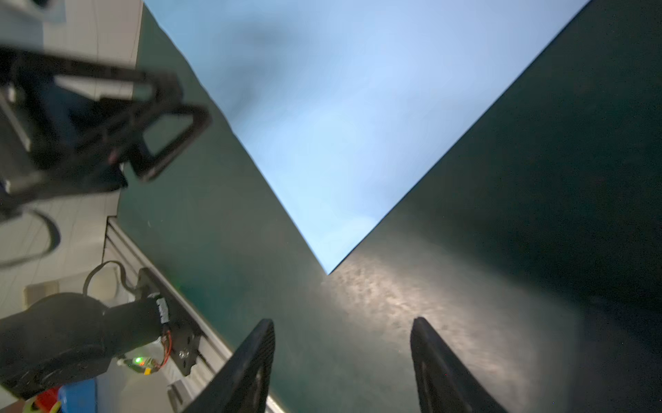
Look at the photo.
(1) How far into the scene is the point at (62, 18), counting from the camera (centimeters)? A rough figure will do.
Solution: 41 cm
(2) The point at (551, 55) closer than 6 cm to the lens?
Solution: no
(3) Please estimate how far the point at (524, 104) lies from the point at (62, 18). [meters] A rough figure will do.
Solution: 0.70 m
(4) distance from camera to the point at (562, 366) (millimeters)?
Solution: 131 mm
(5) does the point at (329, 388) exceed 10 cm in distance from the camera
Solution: yes
